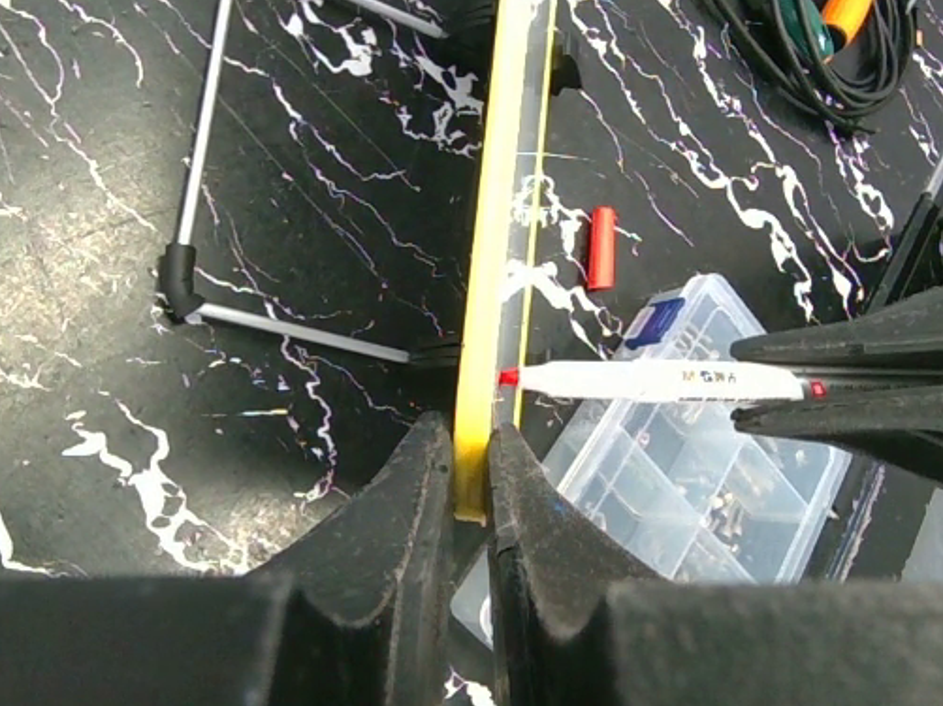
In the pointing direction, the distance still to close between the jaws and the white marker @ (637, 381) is 1 inch.
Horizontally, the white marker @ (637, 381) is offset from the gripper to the right.
